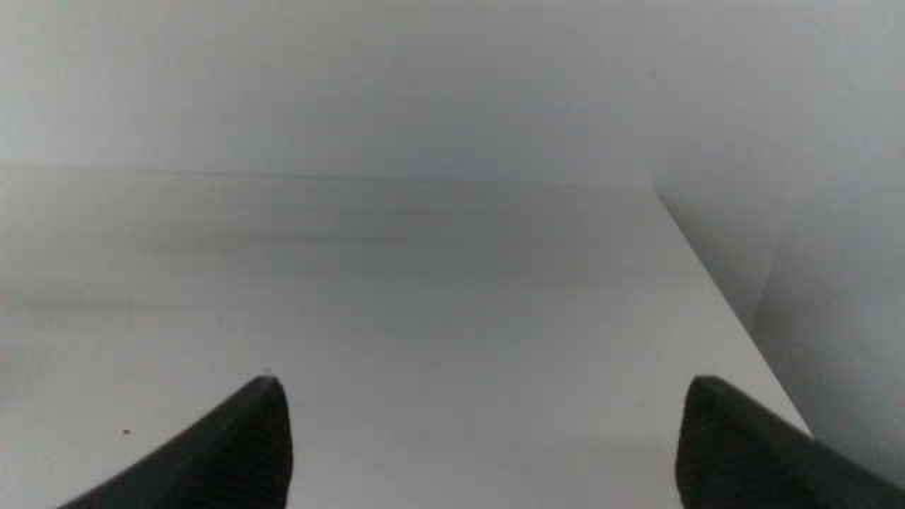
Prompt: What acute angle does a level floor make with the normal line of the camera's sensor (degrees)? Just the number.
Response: 28

